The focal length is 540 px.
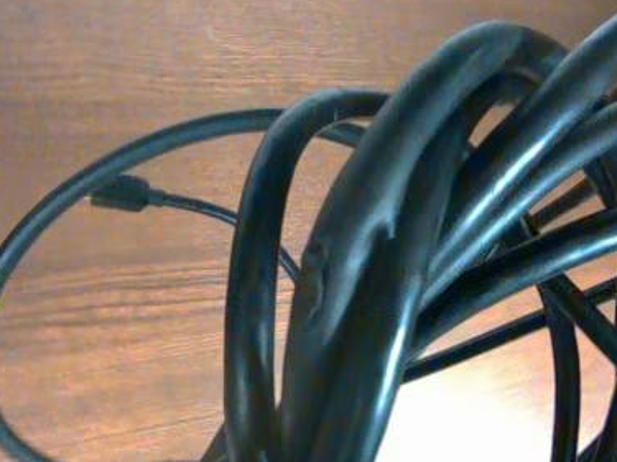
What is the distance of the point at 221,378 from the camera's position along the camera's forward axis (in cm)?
36.3

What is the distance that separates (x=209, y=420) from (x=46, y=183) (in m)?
0.194

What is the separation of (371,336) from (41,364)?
32.1 centimetres

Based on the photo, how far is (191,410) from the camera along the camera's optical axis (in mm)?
350

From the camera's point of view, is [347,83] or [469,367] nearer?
[469,367]

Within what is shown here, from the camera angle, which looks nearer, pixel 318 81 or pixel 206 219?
pixel 206 219

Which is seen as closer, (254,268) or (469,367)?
(254,268)

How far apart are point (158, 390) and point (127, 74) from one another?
0.757 feet

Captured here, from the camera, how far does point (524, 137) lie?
7.7cm

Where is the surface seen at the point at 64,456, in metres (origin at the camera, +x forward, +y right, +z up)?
(0.316, -0.149, -0.138)

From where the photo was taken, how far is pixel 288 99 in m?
0.445

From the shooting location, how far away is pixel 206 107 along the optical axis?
1.361 feet

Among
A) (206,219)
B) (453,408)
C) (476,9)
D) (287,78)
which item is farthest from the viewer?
(476,9)

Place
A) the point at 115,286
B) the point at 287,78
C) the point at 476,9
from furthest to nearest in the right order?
the point at 476,9 → the point at 287,78 → the point at 115,286

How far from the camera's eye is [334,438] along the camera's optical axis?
6.3cm

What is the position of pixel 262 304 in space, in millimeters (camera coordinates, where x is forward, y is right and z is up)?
(72, -6, -10)

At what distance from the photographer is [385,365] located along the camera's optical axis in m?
0.065

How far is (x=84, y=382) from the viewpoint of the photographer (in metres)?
0.331

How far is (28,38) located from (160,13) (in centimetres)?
10.0

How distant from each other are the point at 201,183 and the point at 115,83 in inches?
3.82

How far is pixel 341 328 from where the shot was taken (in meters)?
0.067

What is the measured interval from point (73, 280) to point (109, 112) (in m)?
0.125

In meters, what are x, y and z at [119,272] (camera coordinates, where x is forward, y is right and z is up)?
(0.358, -0.128, -0.028)
